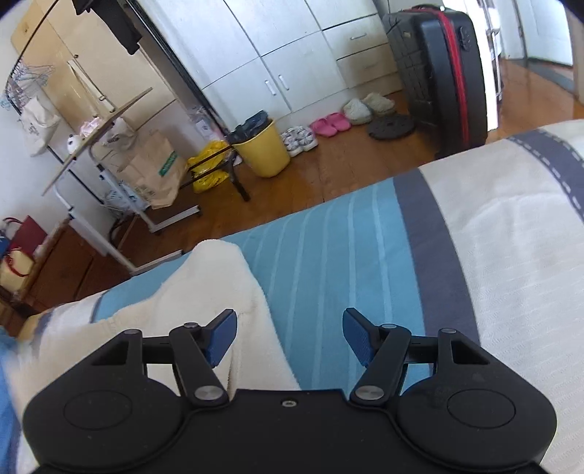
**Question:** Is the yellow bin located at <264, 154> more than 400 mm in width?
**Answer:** no

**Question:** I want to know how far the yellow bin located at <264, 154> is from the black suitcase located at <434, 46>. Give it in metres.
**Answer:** 0.833 m

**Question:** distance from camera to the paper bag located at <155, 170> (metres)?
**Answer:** 1.168 m

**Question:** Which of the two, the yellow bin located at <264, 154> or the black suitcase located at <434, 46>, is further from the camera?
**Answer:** the yellow bin

